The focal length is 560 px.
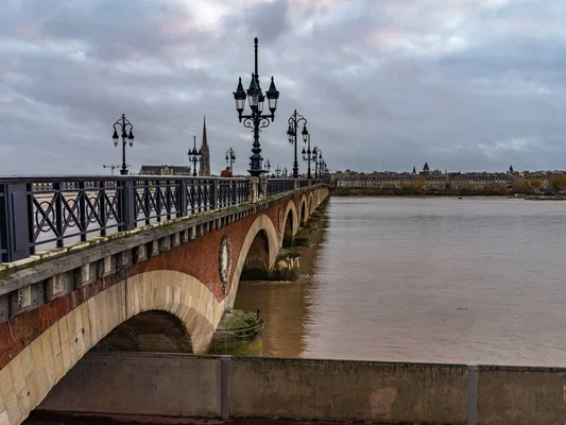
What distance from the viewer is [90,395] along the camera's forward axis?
37.1ft

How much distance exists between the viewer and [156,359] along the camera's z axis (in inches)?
446

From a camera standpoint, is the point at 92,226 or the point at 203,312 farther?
the point at 203,312

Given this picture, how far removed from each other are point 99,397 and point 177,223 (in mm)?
4453

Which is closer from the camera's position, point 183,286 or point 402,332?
point 183,286

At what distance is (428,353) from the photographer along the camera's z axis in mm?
16414

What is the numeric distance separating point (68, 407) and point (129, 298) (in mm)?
4926

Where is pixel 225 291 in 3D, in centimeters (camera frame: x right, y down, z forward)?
(-154, 213, 1493)

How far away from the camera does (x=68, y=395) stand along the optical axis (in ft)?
37.4

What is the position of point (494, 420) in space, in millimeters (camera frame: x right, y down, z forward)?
(4308, 4234, 11375)

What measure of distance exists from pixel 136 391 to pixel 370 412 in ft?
15.9

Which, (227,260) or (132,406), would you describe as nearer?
(132,406)

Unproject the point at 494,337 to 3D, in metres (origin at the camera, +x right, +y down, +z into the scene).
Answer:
(6.84, 4.04, 18.07)

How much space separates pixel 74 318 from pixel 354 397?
23.0ft

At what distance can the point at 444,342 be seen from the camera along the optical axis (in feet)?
57.1

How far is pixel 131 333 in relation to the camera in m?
12.1

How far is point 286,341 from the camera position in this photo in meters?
17.9

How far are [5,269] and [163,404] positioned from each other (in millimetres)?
7180

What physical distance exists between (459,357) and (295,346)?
4.83 meters

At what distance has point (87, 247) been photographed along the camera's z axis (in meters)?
6.68

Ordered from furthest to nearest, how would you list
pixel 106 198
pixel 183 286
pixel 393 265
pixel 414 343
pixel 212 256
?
pixel 393 265
pixel 414 343
pixel 212 256
pixel 183 286
pixel 106 198

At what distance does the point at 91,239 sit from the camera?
6908mm

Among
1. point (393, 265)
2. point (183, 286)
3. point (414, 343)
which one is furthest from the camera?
point (393, 265)
